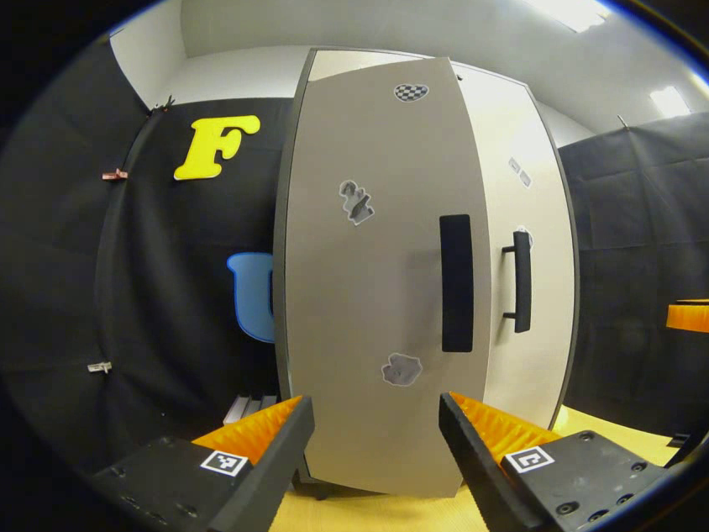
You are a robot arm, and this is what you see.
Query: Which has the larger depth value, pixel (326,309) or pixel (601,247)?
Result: Pixel (601,247).
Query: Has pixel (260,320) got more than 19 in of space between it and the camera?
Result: Yes.
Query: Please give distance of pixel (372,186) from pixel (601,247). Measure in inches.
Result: 46 in.
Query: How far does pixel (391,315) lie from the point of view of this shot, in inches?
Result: 12 in.
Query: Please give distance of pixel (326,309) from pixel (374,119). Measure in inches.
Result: 12 in.
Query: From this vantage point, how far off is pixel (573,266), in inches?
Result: 14 in.
